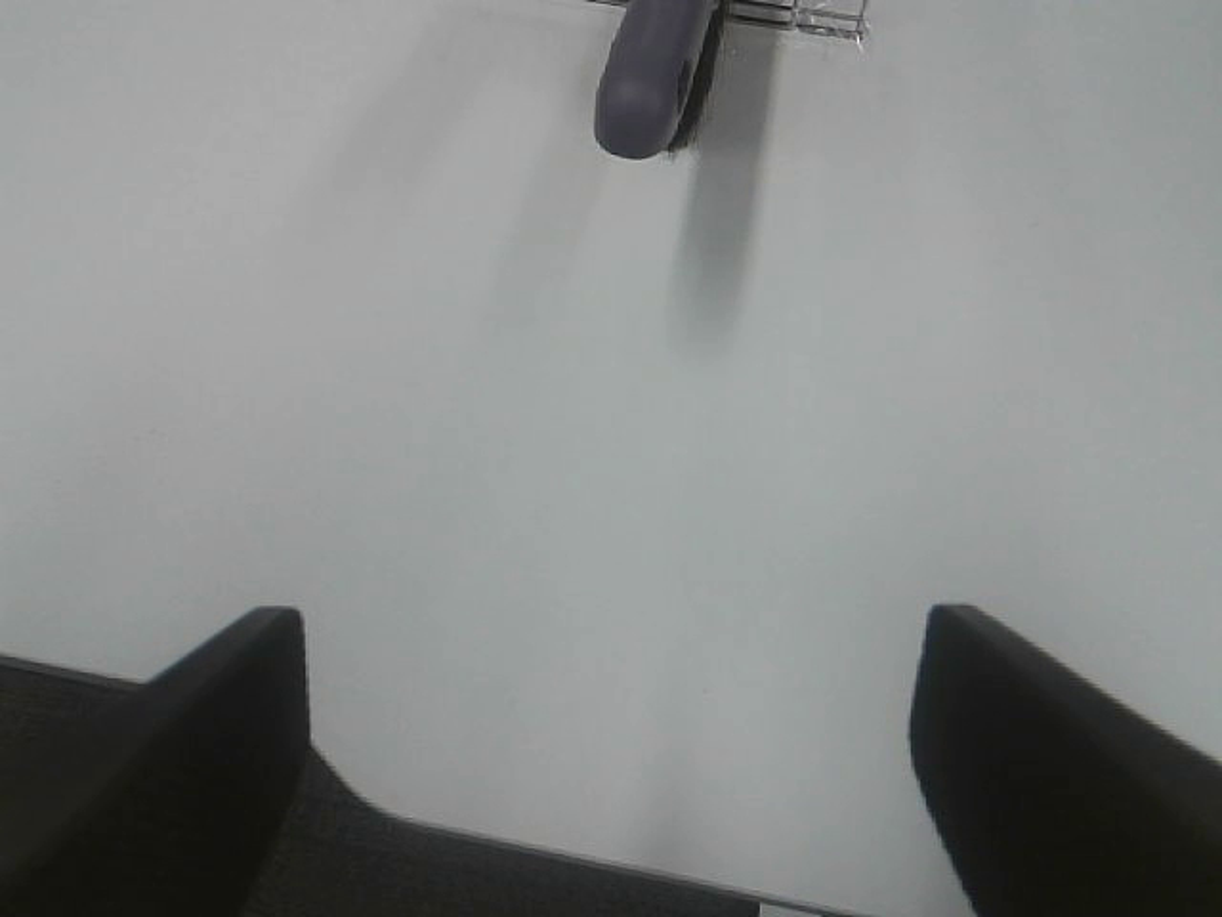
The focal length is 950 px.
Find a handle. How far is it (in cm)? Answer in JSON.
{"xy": [655, 48], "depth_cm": 31.3}
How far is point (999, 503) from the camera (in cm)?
37.6
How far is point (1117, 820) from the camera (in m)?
0.080
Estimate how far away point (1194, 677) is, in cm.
34.3
